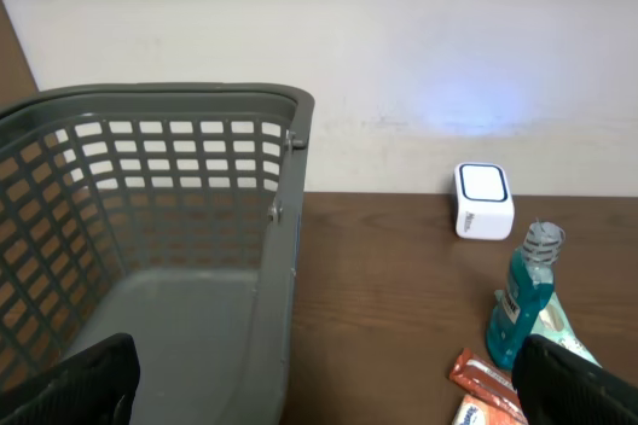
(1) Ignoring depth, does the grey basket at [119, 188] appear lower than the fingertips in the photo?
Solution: No.
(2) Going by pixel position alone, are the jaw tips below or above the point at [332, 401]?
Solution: Above.
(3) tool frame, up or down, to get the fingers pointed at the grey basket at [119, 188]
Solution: Down.
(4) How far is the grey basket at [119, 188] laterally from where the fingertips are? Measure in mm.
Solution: Left 234 mm.
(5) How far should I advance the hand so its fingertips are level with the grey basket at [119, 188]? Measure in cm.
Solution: 34.7 cm.
